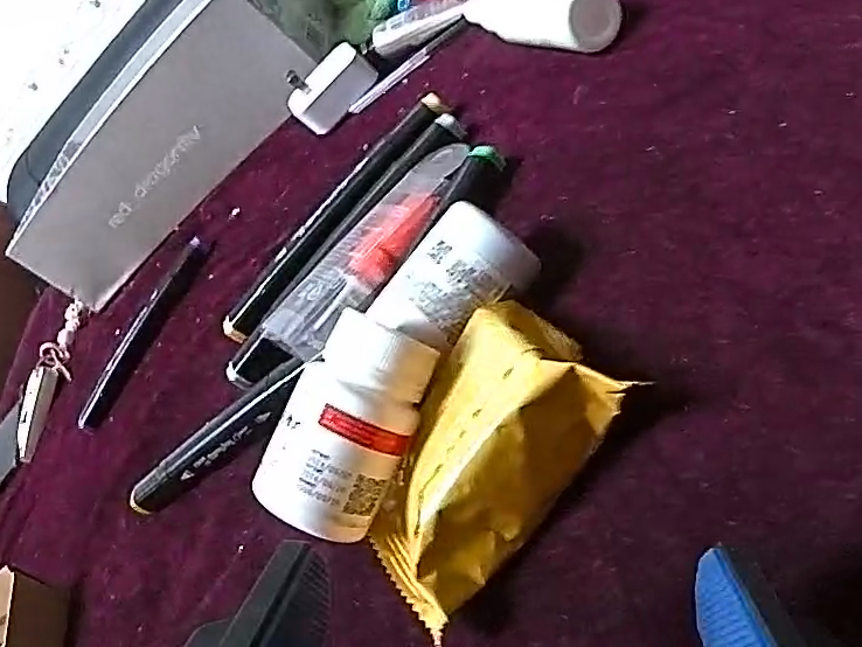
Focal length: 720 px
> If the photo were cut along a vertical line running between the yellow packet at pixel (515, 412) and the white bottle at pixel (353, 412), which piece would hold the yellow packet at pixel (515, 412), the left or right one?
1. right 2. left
1.
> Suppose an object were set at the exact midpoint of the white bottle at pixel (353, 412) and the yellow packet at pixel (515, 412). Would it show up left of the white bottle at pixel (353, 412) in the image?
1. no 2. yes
1.
